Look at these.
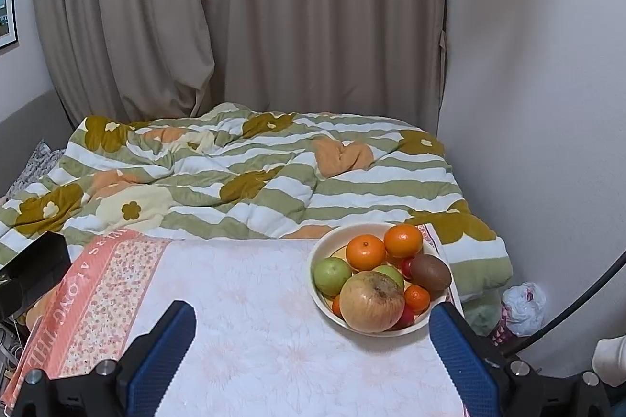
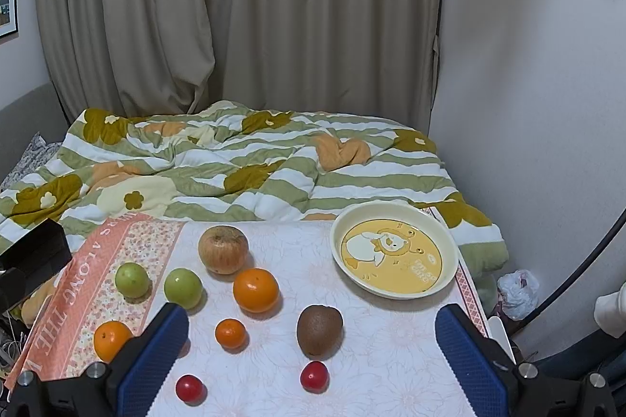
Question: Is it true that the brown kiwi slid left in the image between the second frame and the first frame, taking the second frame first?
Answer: no

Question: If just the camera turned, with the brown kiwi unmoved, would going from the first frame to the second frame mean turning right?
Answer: yes

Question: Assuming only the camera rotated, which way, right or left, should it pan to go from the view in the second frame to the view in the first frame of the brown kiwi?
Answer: left

